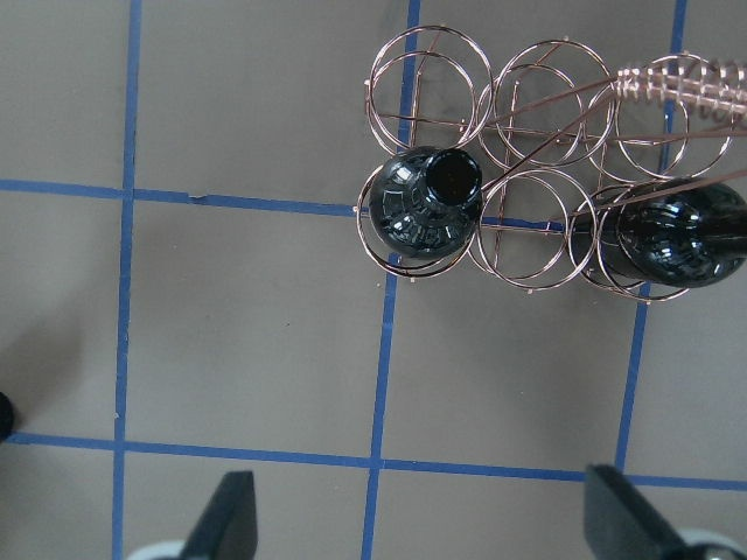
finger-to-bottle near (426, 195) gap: 5.1 inches
